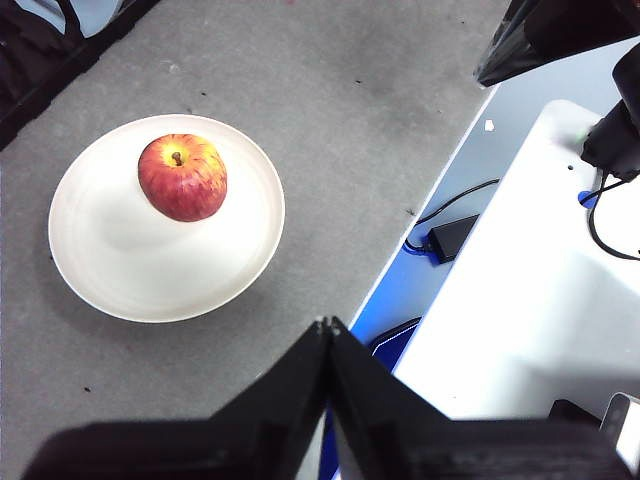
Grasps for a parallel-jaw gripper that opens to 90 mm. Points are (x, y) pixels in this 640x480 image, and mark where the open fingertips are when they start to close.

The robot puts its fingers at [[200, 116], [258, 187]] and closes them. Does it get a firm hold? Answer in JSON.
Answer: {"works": false, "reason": "slips"}

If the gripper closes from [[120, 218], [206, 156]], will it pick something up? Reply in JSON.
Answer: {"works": false, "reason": "slips"}

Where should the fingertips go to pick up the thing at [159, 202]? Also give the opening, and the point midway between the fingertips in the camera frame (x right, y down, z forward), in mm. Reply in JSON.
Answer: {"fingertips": [[127, 169], [234, 185]], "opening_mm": 86, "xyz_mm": [-118, -51, 366]}

